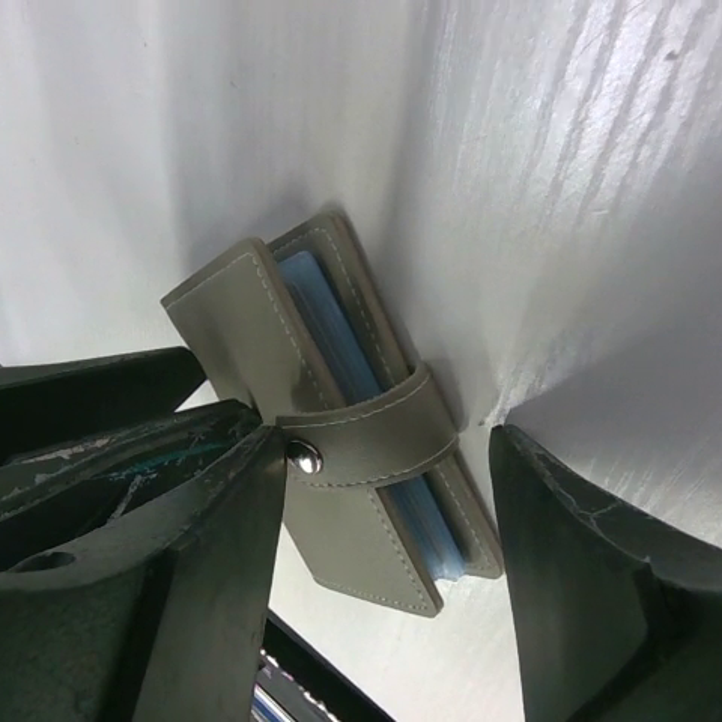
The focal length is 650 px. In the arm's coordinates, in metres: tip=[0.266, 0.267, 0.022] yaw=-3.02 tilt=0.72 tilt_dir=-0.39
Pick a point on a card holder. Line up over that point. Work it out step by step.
Card holder: pixel (385, 436)
Spot straight below the gripper: (389, 434)
Error right in the picture ≈ -0.001 m
Error up in the picture ≈ -0.001 m
Picture right, in the arm's axes = (cos(yaw), sin(yaw)) = (cos(-3.02), sin(-3.02)) = (-0.993, -0.121)
Picture up, in the arm's axes = (-sin(yaw), cos(yaw)) = (0.121, -0.993)
Move = error right * picture right + error up * picture up = -0.001 * (-0.993, -0.121) + (-0.001) * (0.121, -0.993) = (0.001, 0.001) m
New position = tip + move = (0.266, 0.267) + (0.001, 0.001) = (0.267, 0.268) m
Distance to move = sqrt(0.001^2 + 0.001^2) = 0.001 m
Lined up before moving (within 0.02 m)? 0.001 < 0.02, so yes
